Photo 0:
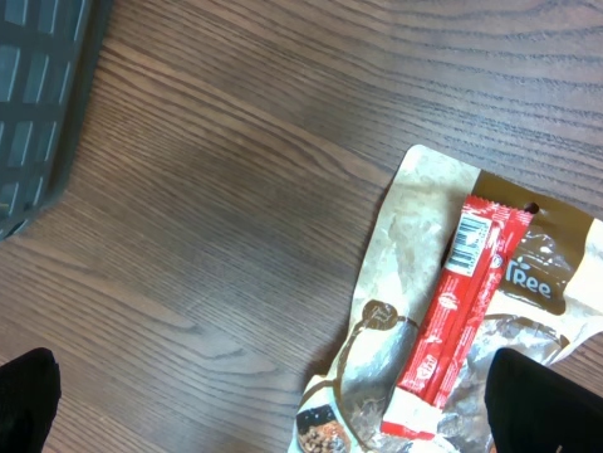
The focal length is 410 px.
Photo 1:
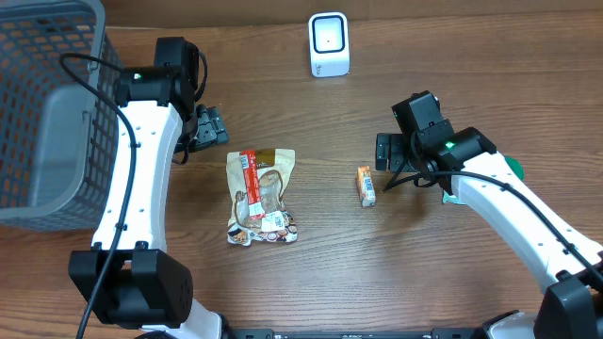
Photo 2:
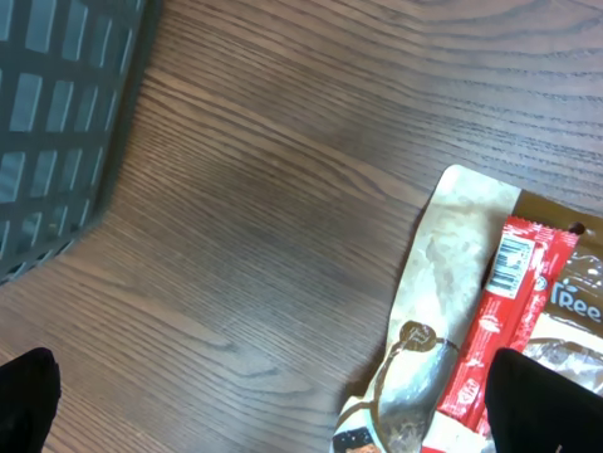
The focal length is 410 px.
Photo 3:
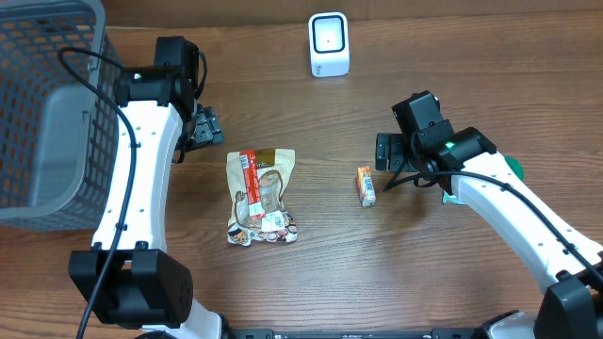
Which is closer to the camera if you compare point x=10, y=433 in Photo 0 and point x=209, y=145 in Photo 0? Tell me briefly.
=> Point x=10, y=433 in Photo 0 is closer.
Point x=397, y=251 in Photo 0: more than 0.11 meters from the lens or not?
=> Yes.
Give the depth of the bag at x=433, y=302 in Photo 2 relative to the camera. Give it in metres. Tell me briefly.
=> Roughly 0.266 meters from the viewpoint.
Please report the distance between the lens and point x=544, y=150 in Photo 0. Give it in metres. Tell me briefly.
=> I'd estimate 0.252 meters.
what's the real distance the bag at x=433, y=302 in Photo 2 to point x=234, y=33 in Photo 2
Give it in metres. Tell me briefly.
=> Approximately 0.218 meters.
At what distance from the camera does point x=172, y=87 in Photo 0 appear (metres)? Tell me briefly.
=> Somewhere near 0.266 meters.
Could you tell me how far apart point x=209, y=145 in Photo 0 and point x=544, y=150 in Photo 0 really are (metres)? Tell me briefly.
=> It's about 0.206 meters.
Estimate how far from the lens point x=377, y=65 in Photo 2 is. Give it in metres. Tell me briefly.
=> The depth is 0.256 meters.
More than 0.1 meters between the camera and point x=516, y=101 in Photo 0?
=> Yes.
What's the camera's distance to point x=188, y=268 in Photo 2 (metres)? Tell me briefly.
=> Depth: 0.304 meters.
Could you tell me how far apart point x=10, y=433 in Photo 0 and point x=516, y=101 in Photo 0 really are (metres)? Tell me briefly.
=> I get 0.276 meters.
